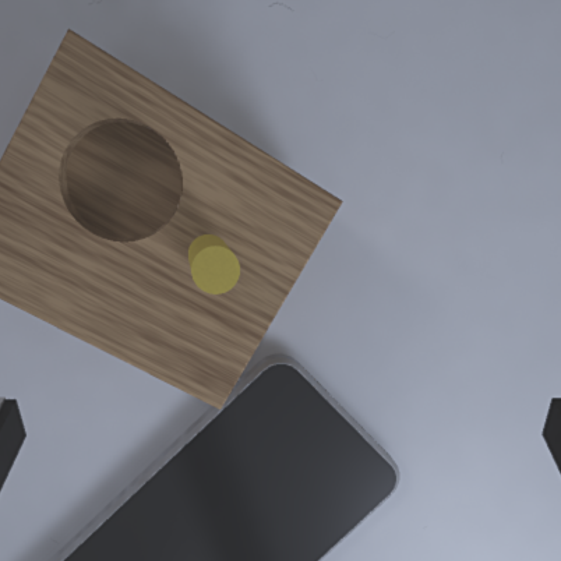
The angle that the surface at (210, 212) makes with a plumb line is 90°.
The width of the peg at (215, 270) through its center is 0.011 meters.
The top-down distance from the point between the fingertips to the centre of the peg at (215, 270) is 0.019 meters.
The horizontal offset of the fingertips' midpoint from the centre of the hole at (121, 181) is 0.047 meters.
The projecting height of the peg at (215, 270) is 0.031 meters.
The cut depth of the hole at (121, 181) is 0.013 meters.
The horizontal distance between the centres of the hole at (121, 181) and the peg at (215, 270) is 0.029 meters.
